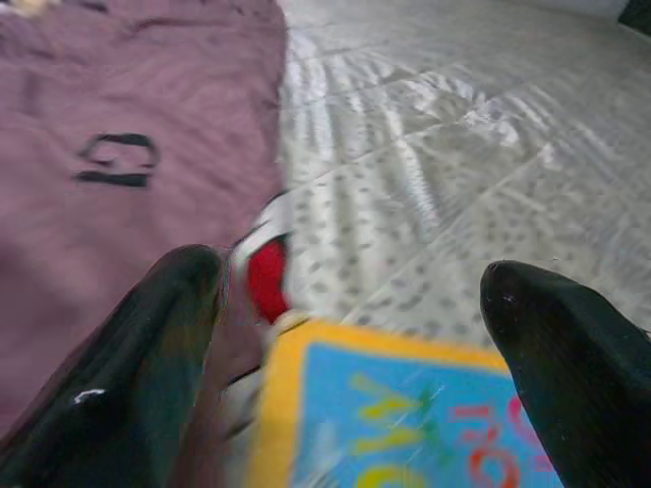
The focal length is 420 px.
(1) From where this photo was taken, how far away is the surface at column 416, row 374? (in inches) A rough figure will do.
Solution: 8 in.
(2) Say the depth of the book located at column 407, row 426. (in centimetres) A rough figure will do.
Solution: 17 cm.
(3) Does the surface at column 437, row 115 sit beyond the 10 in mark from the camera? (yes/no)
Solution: Yes.
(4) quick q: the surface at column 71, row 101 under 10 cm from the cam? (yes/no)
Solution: No.
